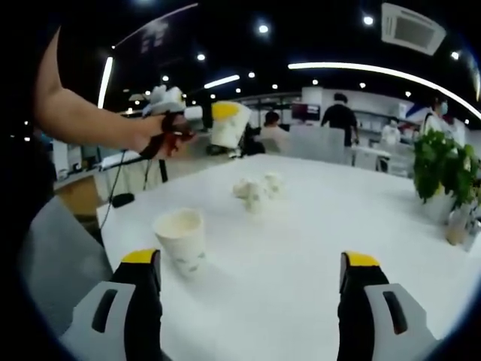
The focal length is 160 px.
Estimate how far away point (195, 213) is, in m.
0.221
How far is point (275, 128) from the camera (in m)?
2.224
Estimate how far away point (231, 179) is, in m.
0.688
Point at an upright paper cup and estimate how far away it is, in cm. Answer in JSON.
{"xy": [182, 240], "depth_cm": 17.2}
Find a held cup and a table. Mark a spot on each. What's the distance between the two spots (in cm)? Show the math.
Held cup: at (229, 124), depth: about 28.2 cm
Table: at (301, 226), depth: about 34.7 cm
Offset across the image: about 26.1 cm
Depth offset = 34.7 - 28.2 = 6.5 cm
Distance = sqrt(offset across the image^2 + depth offset^2) = sqrt(26.1^2 + 6.5^2) = 26.9 cm
